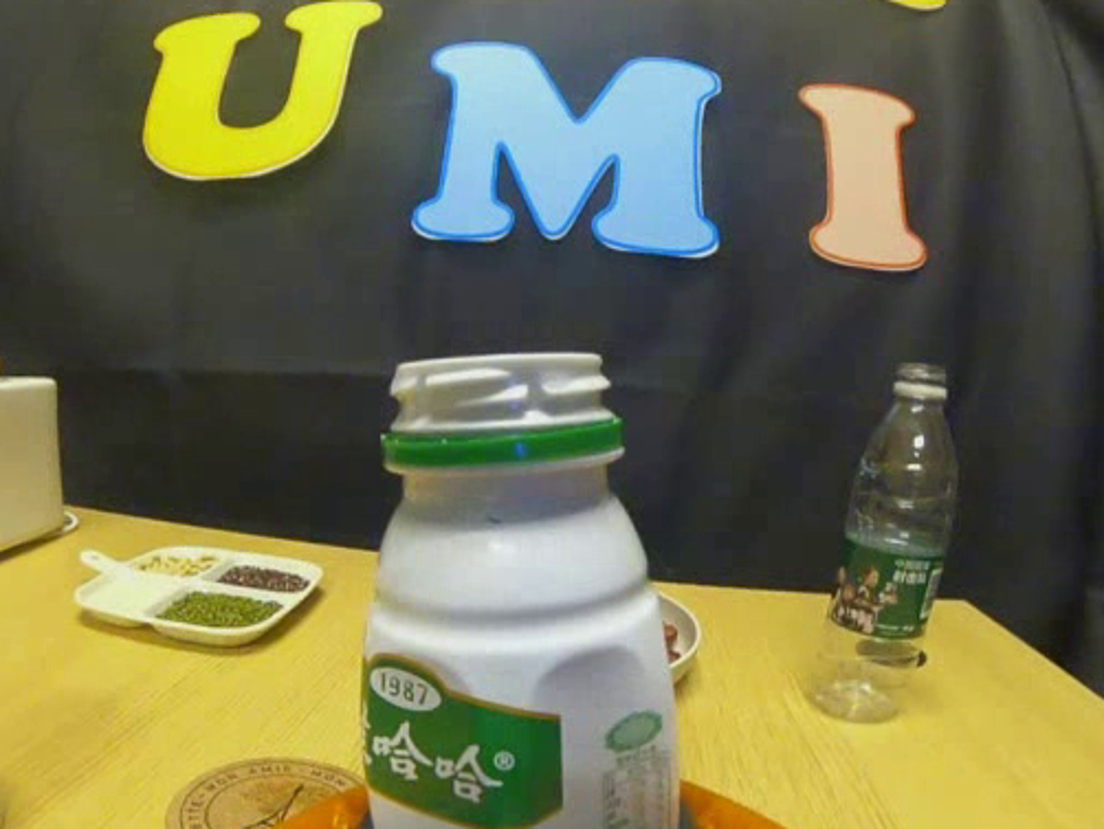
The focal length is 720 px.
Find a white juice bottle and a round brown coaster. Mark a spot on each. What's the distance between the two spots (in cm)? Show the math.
White juice bottle: pixel (515, 651), depth ~ 9.4 cm
Round brown coaster: pixel (223, 812), depth ~ 25.0 cm
Offset in the image plane ~ 17.5 cm
Depth offset = 25.0 - 9.4 = 15.6 cm
Straight-line distance = sqrt(offset in the image plane**2 + depth offset**2) = sqrt(17.5**2 + 15.6**2) = 23.4 cm
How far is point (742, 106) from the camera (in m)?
0.737
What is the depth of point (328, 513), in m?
0.837
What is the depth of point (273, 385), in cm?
81.2
